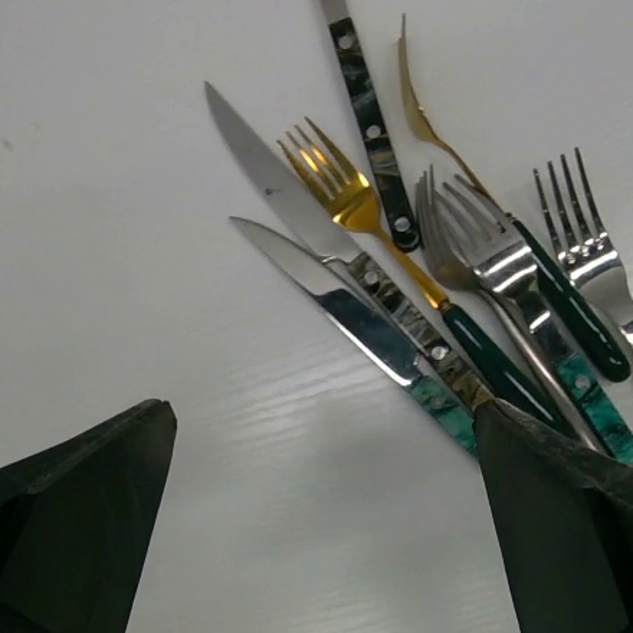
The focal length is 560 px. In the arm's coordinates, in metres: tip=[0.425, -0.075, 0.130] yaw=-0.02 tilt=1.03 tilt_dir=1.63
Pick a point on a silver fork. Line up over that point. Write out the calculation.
Silver fork: at (590, 261)
Going straight down, the gripper lands at: (366, 413)
Offset right in the image: about 0.101 m
Offset up in the image: about 0.064 m
Image right, in the arm's axes = (cos(yaw), sin(yaw)) = (cos(-0.02), sin(-0.02)) = (1.000, -0.020)
Image up, in the arm's axes = (-sin(yaw), cos(yaw)) = (0.020, 1.000)
Move = offset right * image right + offset up * image up = 0.101 * (1.000, -0.020) + 0.064 * (0.020, 1.000) = (0.102, 0.062) m
Target = tip + move = (0.425, -0.075) + (0.102, 0.062) = (0.527, -0.013) m
Distance to move = sqrt(0.102^2 + 0.062^2) = 0.119 m
Lined up already (within 0.02 m)? 0.119 >= 0.02, so no
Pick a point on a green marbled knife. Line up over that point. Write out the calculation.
Green marbled knife: at (370, 330)
Going straight down, the gripper lands at: (366, 413)
Offset right in the image: about 0.002 m
Offset up in the image: about 0.037 m
Image right, in the arm's axes = (cos(yaw), sin(yaw)) = (cos(-0.02), sin(-0.02)) = (1.000, -0.020)
Image up, in the arm's axes = (-sin(yaw), cos(yaw)) = (0.020, 1.000)
Move = offset right * image right + offset up * image up = 0.002 * (1.000, -0.020) + 0.037 * (0.020, 1.000) = (0.003, 0.037) m
Target = tip + move = (0.425, -0.075) + (0.003, 0.037) = (0.428, -0.038) m
Distance to move = sqrt(0.003^2 + 0.037^2) = 0.037 m
Lined up already (within 0.02 m)? 0.037 >= 0.02, so no
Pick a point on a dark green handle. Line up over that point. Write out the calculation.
Dark green handle: at (509, 386)
Going straight down, the gripper lands at: (366, 413)
Offset right in the image: about 0.064 m
Offset up in the image: about 0.010 m
Image right, in the arm's axes = (cos(yaw), sin(yaw)) = (cos(-0.02), sin(-0.02)) = (1.000, -0.020)
Image up, in the arm's axes = (-sin(yaw), cos(yaw)) = (0.020, 1.000)
Move = offset right * image right + offset up * image up = 0.064 * (1.000, -0.020) + 0.010 * (0.020, 1.000) = (0.064, 0.009) m
Target = tip + move = (0.425, -0.075) + (0.064, 0.009) = (0.489, -0.066) m
Distance to move = sqrt(0.064^2 + 0.009^2) = 0.065 m
Lined up already (within 0.02 m)? 0.065 >= 0.02, so no
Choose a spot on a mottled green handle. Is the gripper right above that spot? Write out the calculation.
Mottled green handle: at (574, 371)
Going straight down, the gripper lands at: (366, 413)
Offset right in the image: about 0.091 m
Offset up in the image: about 0.016 m
Image right, in the arm's axes = (cos(yaw), sin(yaw)) = (cos(-0.02), sin(-0.02)) = (1.000, -0.020)
Image up, in the arm's axes = (-sin(yaw), cos(yaw)) = (0.020, 1.000)
Move = offset right * image right + offset up * image up = 0.091 * (1.000, -0.020) + 0.016 * (0.020, 1.000) = (0.091, 0.014) m
Target = tip + move = (0.425, -0.075) + (0.091, 0.014) = (0.516, -0.061) m
Distance to move = sqrt(0.091^2 + 0.014^2) = 0.092 m
Lined up (within 0.02 m)? 0.092 >= 0.02, so no
